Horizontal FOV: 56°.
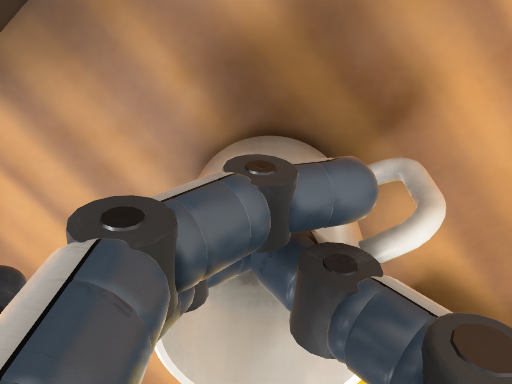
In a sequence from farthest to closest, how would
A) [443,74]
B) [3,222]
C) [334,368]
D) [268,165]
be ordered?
1. [3,222]
2. [443,74]
3. [334,368]
4. [268,165]

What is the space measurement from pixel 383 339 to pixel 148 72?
0.188 m

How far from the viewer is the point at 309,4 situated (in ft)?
0.730

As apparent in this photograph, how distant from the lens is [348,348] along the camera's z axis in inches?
3.89

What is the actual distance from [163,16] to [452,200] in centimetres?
17.9

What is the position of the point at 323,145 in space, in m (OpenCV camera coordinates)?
(0.036, -0.024, 0.254)

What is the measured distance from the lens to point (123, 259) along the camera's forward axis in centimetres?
6.9

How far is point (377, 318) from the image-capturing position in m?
0.096

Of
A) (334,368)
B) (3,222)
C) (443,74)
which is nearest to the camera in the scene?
(334,368)

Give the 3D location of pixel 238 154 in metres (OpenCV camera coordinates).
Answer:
(-0.008, -0.018, 0.231)

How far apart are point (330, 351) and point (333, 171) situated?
0.130ft

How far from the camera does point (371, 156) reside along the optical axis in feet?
0.838

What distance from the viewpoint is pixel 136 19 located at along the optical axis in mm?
229

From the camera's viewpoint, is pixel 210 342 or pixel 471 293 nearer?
pixel 210 342

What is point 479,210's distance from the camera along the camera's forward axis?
10.52 inches

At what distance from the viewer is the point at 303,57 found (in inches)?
9.19

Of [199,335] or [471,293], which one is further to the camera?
[471,293]

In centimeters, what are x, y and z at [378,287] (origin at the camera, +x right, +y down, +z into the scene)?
(2.6, 2.0, 10.2)

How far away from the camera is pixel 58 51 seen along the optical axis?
0.237 metres

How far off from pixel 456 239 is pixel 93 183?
20.9cm

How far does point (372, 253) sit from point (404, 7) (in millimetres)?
118

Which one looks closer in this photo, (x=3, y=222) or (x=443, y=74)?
(x=443, y=74)

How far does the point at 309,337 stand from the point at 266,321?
13.9 centimetres
